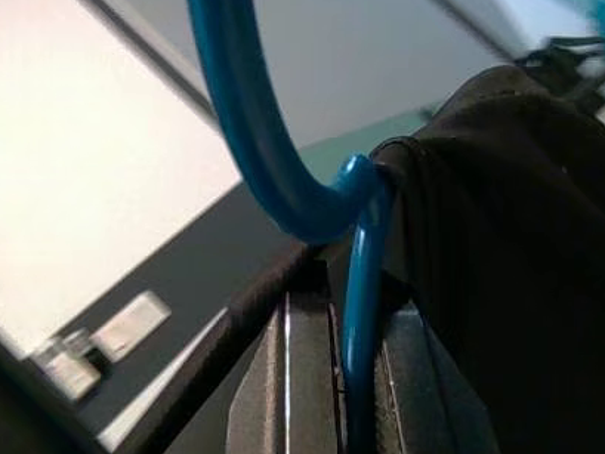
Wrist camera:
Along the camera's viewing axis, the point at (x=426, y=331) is 8.4 cm out.
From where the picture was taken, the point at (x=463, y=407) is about 7.5 cm away.
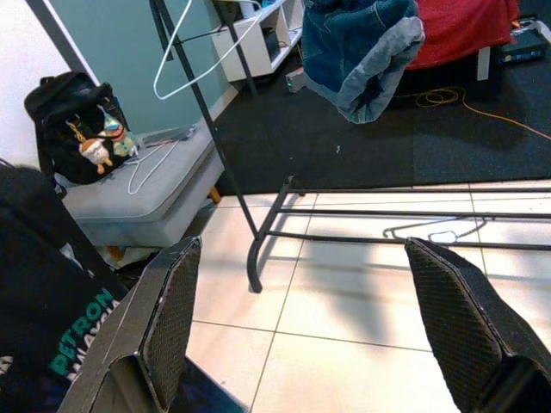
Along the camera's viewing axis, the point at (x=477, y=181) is 115.9 cm out.
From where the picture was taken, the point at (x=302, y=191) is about 133.2 cm away.
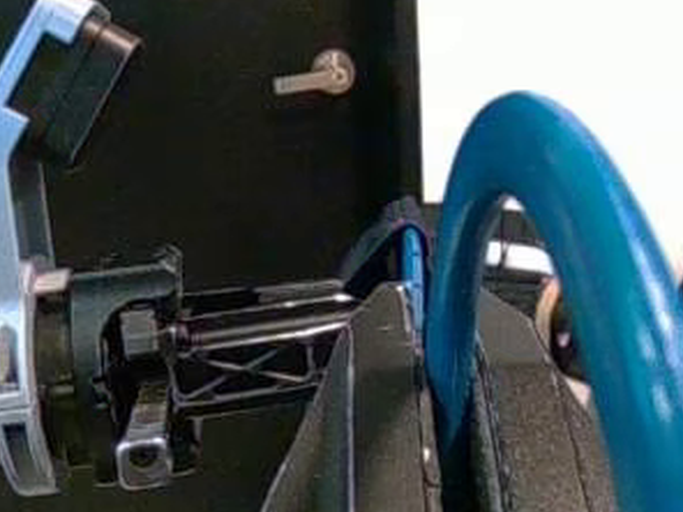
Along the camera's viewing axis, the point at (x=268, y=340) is 26.3 cm out.
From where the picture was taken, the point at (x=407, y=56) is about 124.0 cm away.
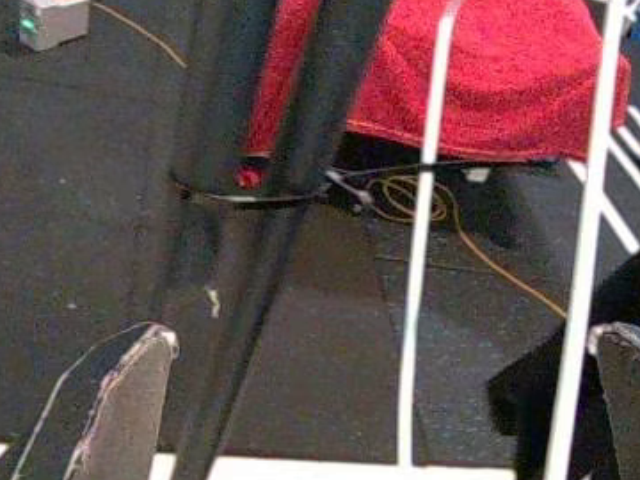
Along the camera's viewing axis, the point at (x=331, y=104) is 17.7 cm out.
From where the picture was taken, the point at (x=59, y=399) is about 8.2 cm away.
